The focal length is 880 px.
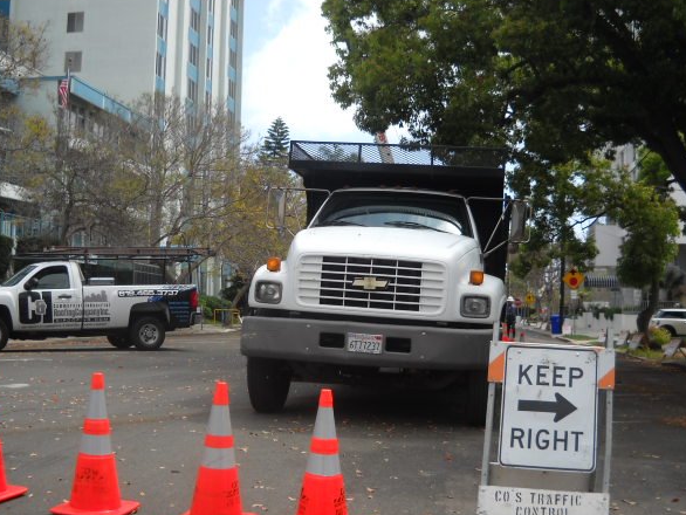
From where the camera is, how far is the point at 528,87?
707 inches

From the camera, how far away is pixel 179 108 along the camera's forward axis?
35103 mm

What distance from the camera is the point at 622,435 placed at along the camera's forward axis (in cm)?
938

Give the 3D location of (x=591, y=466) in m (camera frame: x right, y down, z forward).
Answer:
(1.43, 1.21, 5.05)

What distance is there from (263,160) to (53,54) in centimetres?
2239

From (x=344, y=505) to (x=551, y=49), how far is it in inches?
494

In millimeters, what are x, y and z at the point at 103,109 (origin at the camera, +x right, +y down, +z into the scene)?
(-10817, -6691, 39702)

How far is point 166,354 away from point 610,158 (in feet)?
46.7

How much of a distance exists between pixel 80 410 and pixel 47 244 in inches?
937

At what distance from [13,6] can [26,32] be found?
116 ft

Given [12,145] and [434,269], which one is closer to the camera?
[434,269]

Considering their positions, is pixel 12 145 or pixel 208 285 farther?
pixel 208 285

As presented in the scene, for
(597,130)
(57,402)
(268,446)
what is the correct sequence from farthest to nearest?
(597,130) → (57,402) → (268,446)

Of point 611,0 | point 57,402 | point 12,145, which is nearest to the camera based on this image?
point 57,402

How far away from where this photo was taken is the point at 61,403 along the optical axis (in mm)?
10801

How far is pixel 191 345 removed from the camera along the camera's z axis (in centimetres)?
2398

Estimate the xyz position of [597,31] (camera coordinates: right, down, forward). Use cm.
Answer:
(463, -412, 1600)

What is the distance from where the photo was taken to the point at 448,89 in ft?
58.3

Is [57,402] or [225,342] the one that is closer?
[57,402]

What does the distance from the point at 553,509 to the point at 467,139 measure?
1351cm

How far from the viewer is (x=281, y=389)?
32.7 ft

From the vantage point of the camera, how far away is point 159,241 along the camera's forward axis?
1262 inches

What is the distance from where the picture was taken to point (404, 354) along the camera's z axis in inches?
341
